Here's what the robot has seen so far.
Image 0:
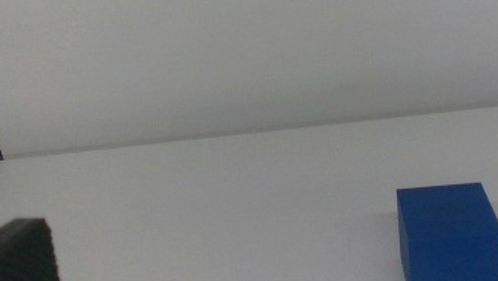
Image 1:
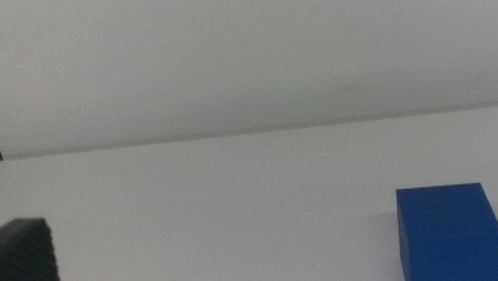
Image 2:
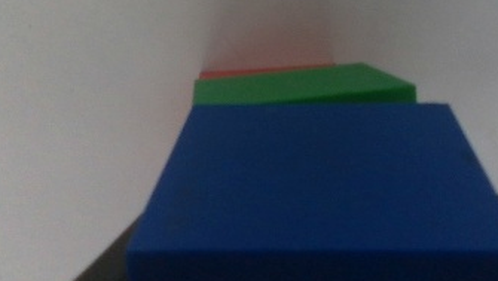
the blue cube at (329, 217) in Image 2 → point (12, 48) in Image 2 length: 18 centimeters
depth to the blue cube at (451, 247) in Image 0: 35 centimeters
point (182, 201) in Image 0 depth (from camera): 52 centimeters
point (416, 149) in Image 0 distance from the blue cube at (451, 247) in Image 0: 19 centimeters
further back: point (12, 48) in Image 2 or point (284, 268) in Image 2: point (12, 48) in Image 2
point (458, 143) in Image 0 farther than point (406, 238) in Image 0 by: 17 centimeters
